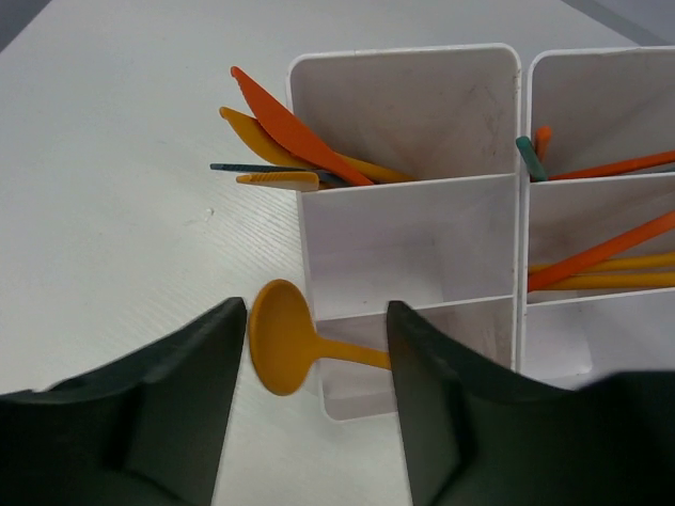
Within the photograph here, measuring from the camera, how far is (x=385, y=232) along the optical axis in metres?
0.240

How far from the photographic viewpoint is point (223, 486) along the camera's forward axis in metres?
0.242

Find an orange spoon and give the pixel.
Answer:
(280,351)

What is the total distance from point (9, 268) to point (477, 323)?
28.9 centimetres

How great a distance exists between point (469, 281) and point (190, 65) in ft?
0.810

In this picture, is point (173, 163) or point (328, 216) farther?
point (173, 163)

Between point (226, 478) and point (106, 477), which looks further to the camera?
point (226, 478)

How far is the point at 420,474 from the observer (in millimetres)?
96

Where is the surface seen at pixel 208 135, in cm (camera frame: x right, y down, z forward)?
(-9.0, -8.3, 29.2)

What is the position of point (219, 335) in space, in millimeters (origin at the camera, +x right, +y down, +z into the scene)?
(-33, 23, 117)

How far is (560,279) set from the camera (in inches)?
8.85

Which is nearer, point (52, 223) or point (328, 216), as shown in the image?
point (328, 216)

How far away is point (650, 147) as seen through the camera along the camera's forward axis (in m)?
0.217

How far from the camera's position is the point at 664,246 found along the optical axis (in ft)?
0.667

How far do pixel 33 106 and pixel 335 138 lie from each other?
0.751ft

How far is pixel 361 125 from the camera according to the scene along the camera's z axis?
205 millimetres

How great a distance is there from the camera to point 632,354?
0.240 metres

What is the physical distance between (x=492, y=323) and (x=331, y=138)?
12.3cm
